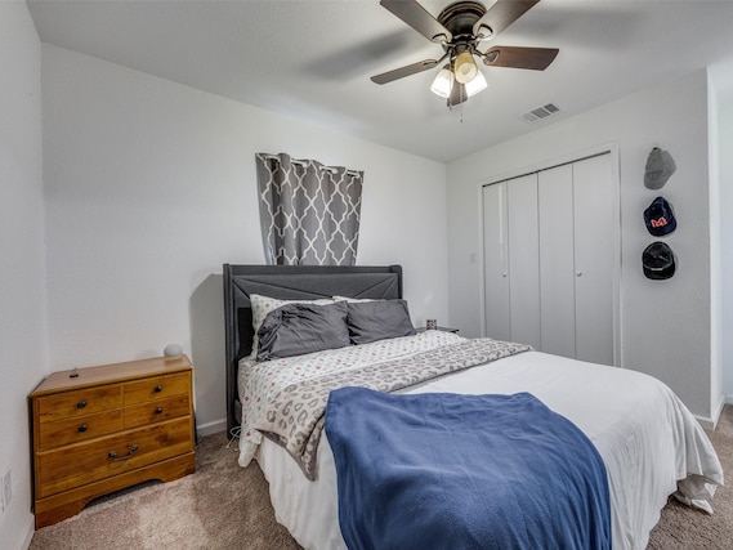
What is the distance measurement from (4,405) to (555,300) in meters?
3.76

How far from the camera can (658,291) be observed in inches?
95.9

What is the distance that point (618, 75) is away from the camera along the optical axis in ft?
7.53

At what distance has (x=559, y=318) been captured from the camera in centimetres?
313

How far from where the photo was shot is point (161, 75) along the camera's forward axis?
7.86ft

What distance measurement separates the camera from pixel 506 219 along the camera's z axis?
355 cm

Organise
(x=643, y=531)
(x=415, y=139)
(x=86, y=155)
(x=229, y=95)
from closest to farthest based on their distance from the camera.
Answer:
(x=643, y=531)
(x=86, y=155)
(x=229, y=95)
(x=415, y=139)

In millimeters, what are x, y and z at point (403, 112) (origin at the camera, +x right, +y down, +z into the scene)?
(333, -1399, 2836)

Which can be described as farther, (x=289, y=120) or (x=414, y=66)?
(x=289, y=120)

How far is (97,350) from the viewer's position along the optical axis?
2170 mm

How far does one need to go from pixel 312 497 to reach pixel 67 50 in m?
2.88

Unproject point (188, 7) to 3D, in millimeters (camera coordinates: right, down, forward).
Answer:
(-923, -1403, 1787)

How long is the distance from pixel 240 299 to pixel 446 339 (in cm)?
159

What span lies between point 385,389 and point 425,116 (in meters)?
2.43

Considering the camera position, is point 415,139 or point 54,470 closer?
point 54,470

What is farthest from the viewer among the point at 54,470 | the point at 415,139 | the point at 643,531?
the point at 415,139

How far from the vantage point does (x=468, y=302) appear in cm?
395

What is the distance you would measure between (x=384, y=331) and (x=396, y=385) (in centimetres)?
108

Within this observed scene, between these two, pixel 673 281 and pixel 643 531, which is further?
pixel 673 281

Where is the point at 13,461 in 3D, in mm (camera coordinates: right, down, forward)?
(-1477, 786, 1476)

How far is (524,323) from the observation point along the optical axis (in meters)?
3.43

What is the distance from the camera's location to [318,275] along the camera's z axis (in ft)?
9.59

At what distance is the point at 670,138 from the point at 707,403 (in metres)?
1.96
